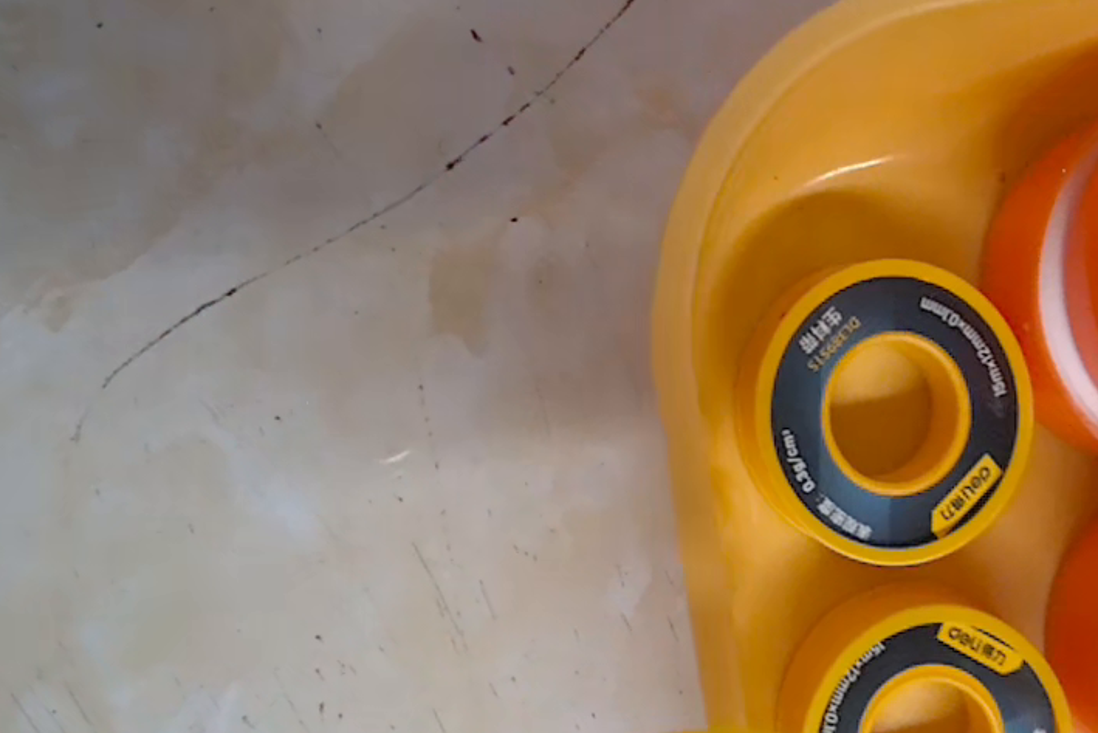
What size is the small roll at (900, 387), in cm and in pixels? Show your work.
True span ≈ 5.2 cm
Edge pixels: (818, 541), (958, 279)
Span in the image = sqrt((958 - 818)^2 + (541 - 279)^2) = 297 px
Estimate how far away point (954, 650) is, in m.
0.195
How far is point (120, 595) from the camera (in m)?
0.198
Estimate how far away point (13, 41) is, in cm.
19.4
